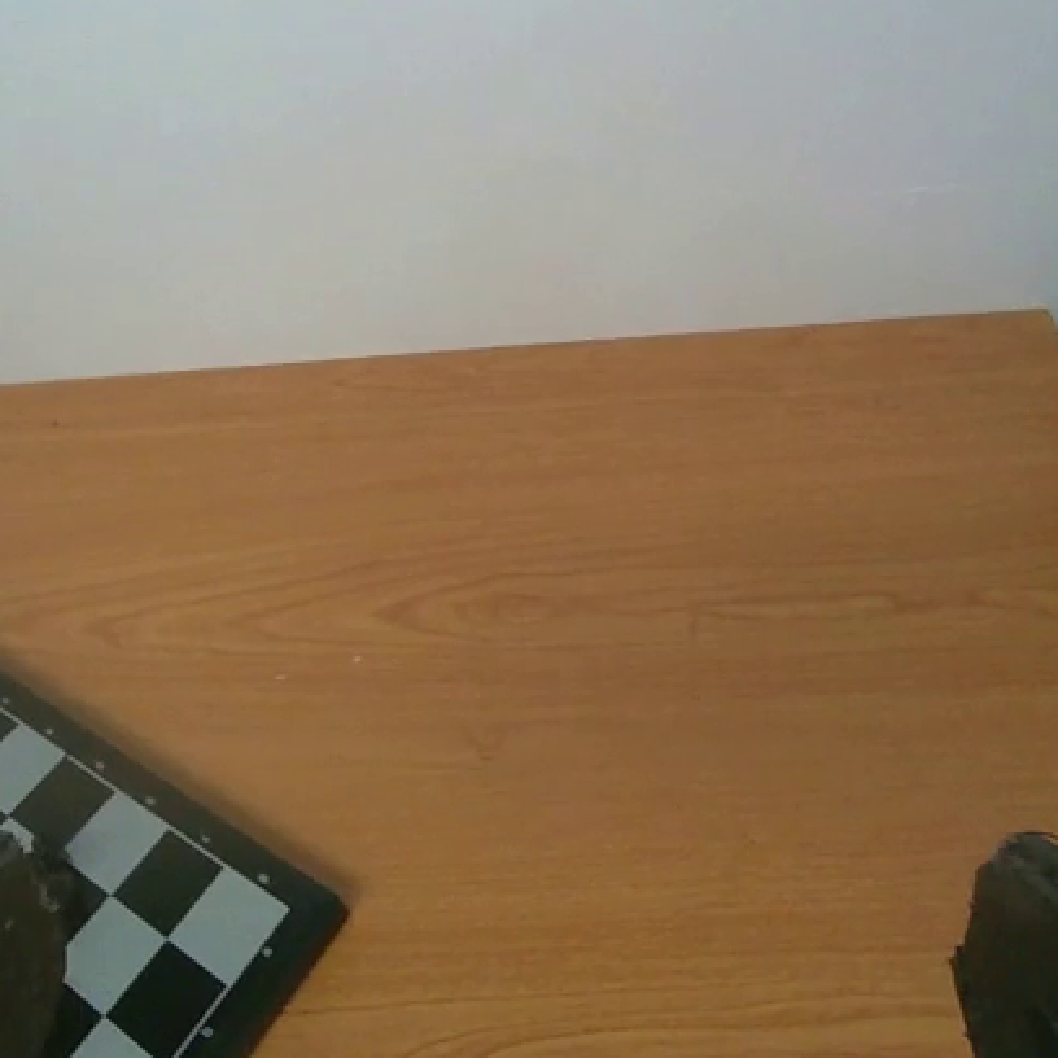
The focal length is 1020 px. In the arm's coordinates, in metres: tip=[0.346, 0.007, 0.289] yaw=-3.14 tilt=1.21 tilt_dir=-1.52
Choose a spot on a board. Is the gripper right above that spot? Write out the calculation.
Board: at (198, 927)
Where the gripper would land: below the picture
Offset right in the picture ≈ -0.144 m
Offset up in the picture ≈ 0.104 m
Picture right, in the arm's axes = (cos(yaw), sin(yaw)) = (cos(-3.14), sin(-3.14)) = (-1.000, -0.002)
Picture up, in the arm's axes = (-sin(yaw), cos(yaw)) = (0.002, -1.000)
Move = offset right × picture right + offset up × picture up = -0.144 × (-1.000, -0.002) + 0.104 × (0.002, -1.000) = (0.144, -0.104) m
New position = tip + move = (0.346, 0.007) + (0.144, -0.104) = (0.490, -0.097) m
Length of the move = √(0.144² + (-0.104)²) = 0.178 m
Lined up (within 0.02 m)? 0.178 ≥ 0.02, so no
